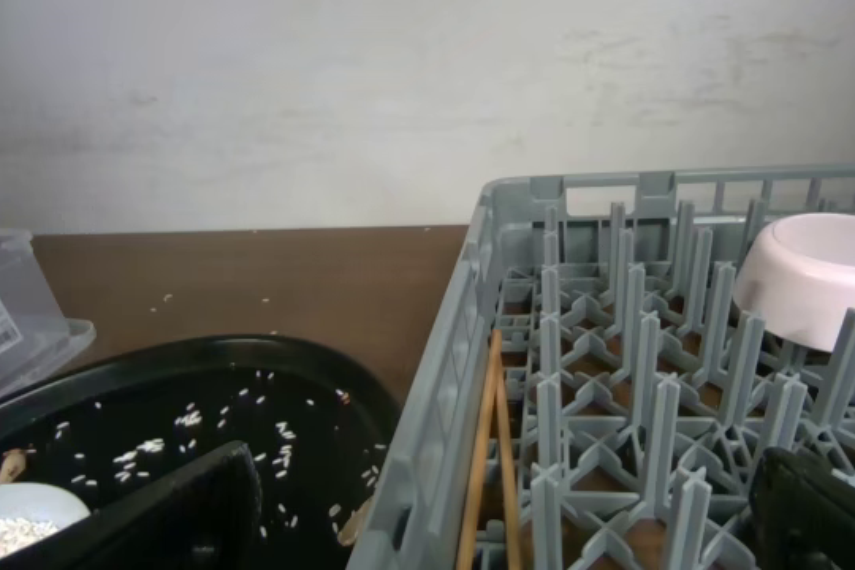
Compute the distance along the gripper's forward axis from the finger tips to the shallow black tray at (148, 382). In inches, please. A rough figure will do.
10 inches.
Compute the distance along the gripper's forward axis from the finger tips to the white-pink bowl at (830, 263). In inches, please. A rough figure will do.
8 inches.
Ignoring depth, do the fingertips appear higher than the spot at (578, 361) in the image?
No.
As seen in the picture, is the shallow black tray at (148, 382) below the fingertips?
No.
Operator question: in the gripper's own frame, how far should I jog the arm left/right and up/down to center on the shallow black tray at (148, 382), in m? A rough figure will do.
Left 0.28 metres, down 0.17 metres.
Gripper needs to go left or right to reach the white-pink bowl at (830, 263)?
Right.
